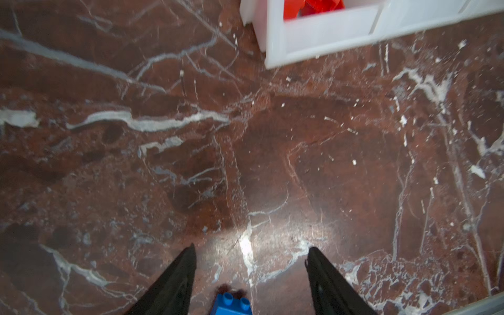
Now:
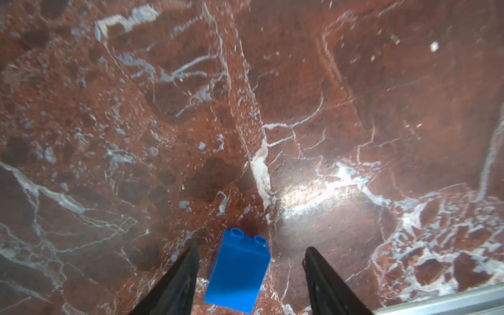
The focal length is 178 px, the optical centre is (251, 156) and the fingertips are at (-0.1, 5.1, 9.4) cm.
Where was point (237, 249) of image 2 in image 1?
[227, 311]
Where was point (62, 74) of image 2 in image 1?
[109, 179]
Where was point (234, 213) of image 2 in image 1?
[226, 279]
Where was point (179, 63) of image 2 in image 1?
[193, 172]
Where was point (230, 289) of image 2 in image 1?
out of view
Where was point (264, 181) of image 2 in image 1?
[249, 253]
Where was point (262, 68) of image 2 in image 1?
[249, 175]
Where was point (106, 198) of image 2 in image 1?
[126, 272]
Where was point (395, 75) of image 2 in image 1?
[332, 179]
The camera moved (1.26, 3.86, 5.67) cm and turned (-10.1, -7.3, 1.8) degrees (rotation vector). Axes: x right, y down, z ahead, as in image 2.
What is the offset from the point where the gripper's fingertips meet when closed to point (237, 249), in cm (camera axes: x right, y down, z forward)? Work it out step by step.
In image 1: (227, 311)
Lens distortion: small
Corrected for the turn = (227, 311) rotated by (10.1, 7.3, -1.8) degrees = (255, 262)
Disparity in x = 255 - 237 = 18 px
Pixels from centre = 255 - 251 = 4 px
Depth = (focal length * move right - pixels from centre * move ahead) / disparity = (178 * 1.26 - 4 * 5.67) / 18 = (224.28 - 22.68) / 18 = 201.6 / 18 = 11.2 cm
Right of the camera ~ -0.9 cm
Down from the camera ~ 5.5 cm
From the fingertips = (right, down, depth) - fingertips = (-0.9, 5.5, 11.2) - (-0.1, 5.1, 9.4) = (-0.8, 0.4, 1.8) cm
Between the fingers? maybe
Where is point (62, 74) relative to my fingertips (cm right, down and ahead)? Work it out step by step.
In image 1: (109, 179)
Lens distortion: small
Corrected for the turn = (109, 179) rotated by (10.1, 7.3, -1.8) degrees = (144, 151)
Disparity in x = 144 - 62 = 82 px
Pixels from centre = 144 - 251 = -107 px
Depth = (focal length * move right - pixels from centre * move ahead) / disparity = (178 * 1.26 - (-107) * 5.67) / 82 = (224.28 - (-606.69)) / 82 = 830.97 / 82 = 10.1 cm
Right of the camera ~ -10.8 cm
Down from the camera ~ -4.4 cm
From the fingertips = (right, down, depth) - fingertips = (-10.8, -4.4, 10.1) - (-0.1, 5.1, 9.4) = (-10.7, -9.5, 0.7) cm
Between the fingers? no
